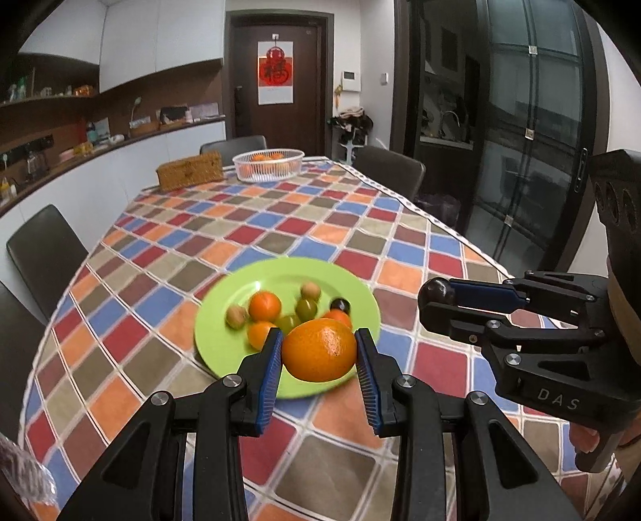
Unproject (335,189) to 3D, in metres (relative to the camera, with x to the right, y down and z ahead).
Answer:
(0.043, -0.211, 0.720)

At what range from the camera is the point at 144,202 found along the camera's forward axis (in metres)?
0.71

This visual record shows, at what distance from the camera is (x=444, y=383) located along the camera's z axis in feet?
0.72

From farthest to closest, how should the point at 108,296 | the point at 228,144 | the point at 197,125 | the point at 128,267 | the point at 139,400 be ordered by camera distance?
the point at 197,125 > the point at 228,144 > the point at 128,267 > the point at 108,296 > the point at 139,400

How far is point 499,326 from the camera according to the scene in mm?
96

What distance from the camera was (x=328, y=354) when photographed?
4.03 inches

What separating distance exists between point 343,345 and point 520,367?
0.08 meters

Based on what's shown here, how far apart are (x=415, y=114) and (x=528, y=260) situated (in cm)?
136.9

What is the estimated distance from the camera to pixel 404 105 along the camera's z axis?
5.205ft

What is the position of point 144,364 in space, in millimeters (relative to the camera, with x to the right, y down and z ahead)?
(-212, 122, 225)

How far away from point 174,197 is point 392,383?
0.87 m

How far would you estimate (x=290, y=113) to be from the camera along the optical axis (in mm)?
2091

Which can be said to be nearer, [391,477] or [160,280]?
[391,477]

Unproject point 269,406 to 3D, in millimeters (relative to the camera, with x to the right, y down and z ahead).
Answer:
(-18, 52, 76)

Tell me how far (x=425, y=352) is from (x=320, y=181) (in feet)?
2.17

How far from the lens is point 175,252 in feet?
1.41

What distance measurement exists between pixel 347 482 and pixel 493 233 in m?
1.50

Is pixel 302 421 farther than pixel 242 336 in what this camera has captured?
No

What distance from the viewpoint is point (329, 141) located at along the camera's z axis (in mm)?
2211

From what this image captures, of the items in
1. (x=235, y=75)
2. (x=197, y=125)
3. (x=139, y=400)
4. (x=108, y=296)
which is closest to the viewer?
(x=139, y=400)

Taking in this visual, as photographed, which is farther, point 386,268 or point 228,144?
point 228,144

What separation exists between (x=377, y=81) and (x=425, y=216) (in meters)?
1.85

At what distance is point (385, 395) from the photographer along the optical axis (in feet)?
0.24
